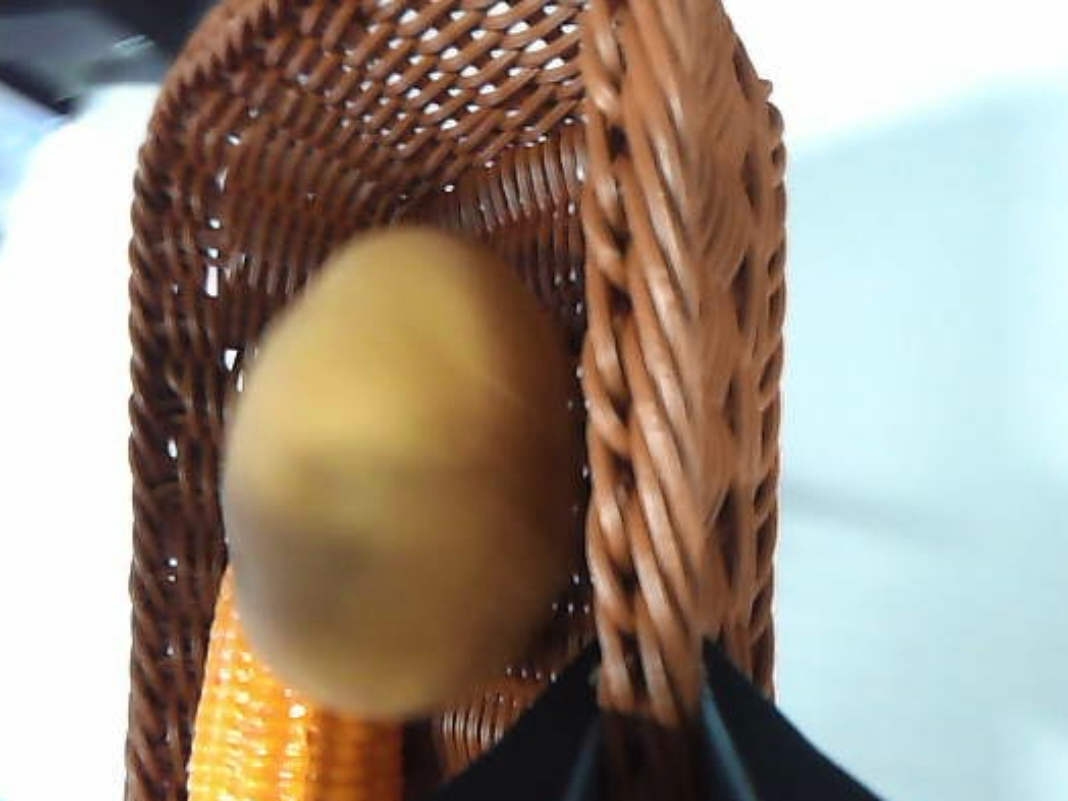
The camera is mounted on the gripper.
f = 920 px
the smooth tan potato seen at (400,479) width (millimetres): 68
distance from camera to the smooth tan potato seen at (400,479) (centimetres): 16.5
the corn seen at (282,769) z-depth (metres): 0.192
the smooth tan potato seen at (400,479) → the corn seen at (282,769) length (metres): 0.073
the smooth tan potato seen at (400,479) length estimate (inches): 3.8
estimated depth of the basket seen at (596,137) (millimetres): 113
